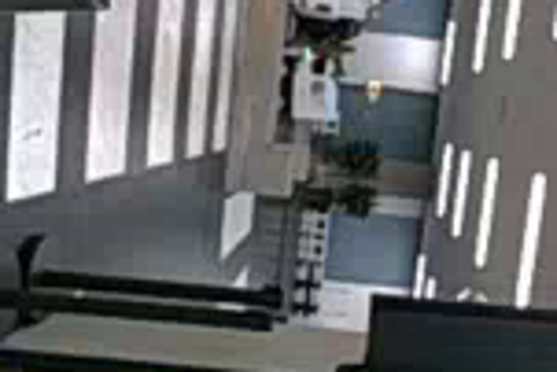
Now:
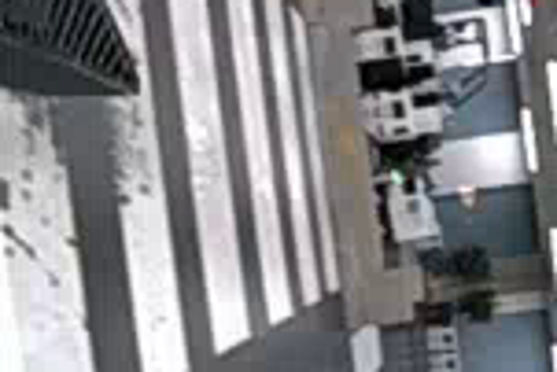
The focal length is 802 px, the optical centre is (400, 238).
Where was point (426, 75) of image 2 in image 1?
out of view
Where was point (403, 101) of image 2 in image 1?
out of view
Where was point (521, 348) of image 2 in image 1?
[390, 250]
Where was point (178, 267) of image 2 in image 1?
[65, 84]
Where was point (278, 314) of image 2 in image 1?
[157, 158]
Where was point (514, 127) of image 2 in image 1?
[436, 35]
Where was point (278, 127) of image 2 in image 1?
out of view
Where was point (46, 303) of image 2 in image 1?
out of view
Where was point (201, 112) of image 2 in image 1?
out of view
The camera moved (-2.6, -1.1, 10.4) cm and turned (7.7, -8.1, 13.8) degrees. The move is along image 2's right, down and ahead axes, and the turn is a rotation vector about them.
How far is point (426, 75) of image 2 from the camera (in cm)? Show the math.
In image 1: out of view, so can't triangulate
Depth by eye ≈ 732.6 cm
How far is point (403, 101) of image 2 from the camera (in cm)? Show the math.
In image 1: out of view, so can't triangulate
Depth by eye ≈ 732.6 cm
